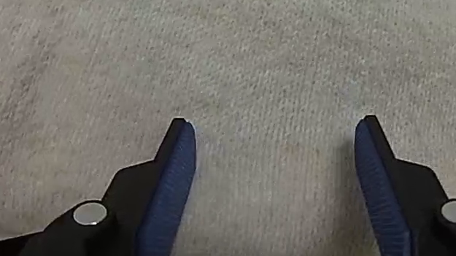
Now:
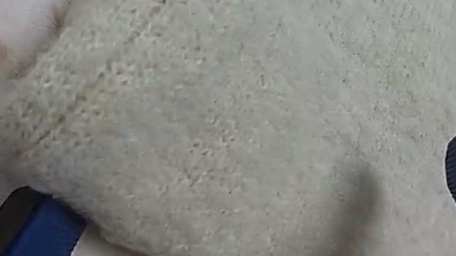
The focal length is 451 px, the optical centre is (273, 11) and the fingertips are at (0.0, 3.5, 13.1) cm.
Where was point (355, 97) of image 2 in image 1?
[204, 55]
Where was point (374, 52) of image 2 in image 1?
[216, 3]
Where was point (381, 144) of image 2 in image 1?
[253, 86]
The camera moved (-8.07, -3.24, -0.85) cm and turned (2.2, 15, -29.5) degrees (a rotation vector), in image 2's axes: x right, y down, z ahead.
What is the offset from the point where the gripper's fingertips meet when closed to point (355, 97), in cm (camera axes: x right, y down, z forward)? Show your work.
In image 1: (204, 55)
Lens distortion: small
Corrected for the turn = (204, 55) rotated by (-2.2, -15, 29.5) degrees = (61, 1)
Disparity in x = 61 - 355 = -294 px
Pixels from centre = 61 - 273 = -212 px
Depth = (focal length * move right - pixels from centre * move ahead) / disparity = (451 * (-8.07) - (-212) * (-0.85)) / (-294) = (-3639.57 - 180.2) / (-294) = -3819.77 / (-294) = 13.0 cm
Right of the camera = (x - centre x) * depth / focal length = (355 - 273) * 13.0 / 451 = 2.4 cm
Down from the camera = (y - centre y) * depth / focal length = (97 - 11) * 13.0 / 451 = 2.5 cm
Offset = (right, down, depth) - fingertips = (2.4, 2.5, 13.0) - (0.0, 3.5, 13.1) = (2.4, -1.0, -0.1) cm
Between the fingers? maybe
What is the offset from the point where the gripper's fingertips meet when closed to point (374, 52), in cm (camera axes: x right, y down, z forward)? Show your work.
In image 1: (216, 3)
Lens distortion: small
Corrected for the turn = (216, 3) rotated by (-2.2, -15, 29.5) degrees = (103, -40)
Disparity in x = 103 - 374 = -271 px
Pixels from centre = 103 - 273 = -170 px
Depth = (focal length * move right - pixels from centre * move ahead) / disparity = (451 * (-8.07) - (-170) * (-0.85)) / (-271) = (-3639.57 - 144.5) / (-271) = -3784.07 / (-271) = 14.0 cm
Right of the camera = (x - centre x) * depth / focal length = (374 - 273) * 14.0 / 451 = 3.1 cm
Down from the camera = (y - centre y) * depth / focal length = (52 - 11) * 14.0 / 451 = 1.3 cm
Offset = (right, down, depth) - fingertips = (3.1, 1.3, 14.0) - (0.0, 3.5, 13.1) = (3.1, -2.2, 0.9) cm
Between the fingers? no
